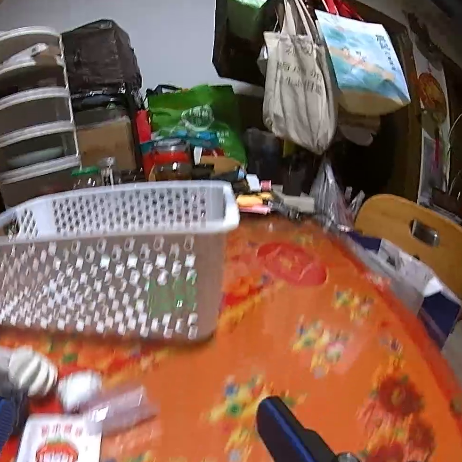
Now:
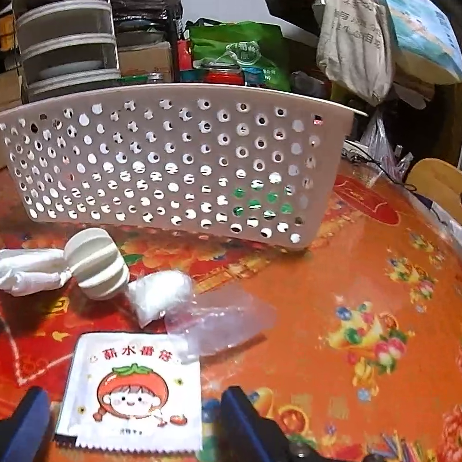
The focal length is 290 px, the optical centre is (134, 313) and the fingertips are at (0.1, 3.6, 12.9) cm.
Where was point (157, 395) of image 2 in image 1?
[71, 456]
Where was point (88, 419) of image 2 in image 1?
out of view
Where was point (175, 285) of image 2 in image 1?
[85, 385]
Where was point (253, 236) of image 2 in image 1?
[158, 335]
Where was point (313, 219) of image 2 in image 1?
[206, 316]
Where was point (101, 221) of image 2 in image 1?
[48, 328]
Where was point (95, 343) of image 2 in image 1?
[37, 423]
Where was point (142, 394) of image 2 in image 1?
[63, 455]
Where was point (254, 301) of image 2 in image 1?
[149, 390]
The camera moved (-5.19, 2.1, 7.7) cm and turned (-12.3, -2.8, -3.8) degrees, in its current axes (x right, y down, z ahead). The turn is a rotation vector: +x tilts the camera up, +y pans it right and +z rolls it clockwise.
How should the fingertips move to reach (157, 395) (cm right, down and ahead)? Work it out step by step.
Same point in image 1: (71, 456)
Lens distortion: too large to triangulate
Estimated depth ≈ 12.9 cm
Right of the camera = (x - centre x) * depth / focal length = (157 - 134) * 12.9 / 290 = 1.0 cm
Down from the camera = (y - centre y) * depth / focal length = (395 - 313) * 12.9 / 290 = 3.6 cm
From the fingertips = (right, down, depth) - fingertips = (1.0, 3.6, 12.9) - (0.1, 3.6, 12.9) = (0.9, 0.0, 0.0) cm
Between the fingers? yes
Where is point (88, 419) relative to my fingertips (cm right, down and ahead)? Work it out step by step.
Same point in image 1: out of view, so can't triangulate
Estimated depth ≈ 12.5 cm
Right of the camera ≈ -2.1 cm
Down from the camera ≈ 4.8 cm
From the fingertips = (right, down, depth) - fingertips = (-2.1, 4.8, 12.5) - (0.1, 3.6, 12.9) = (-2.2, 1.2, -0.4) cm
Between the fingers? maybe
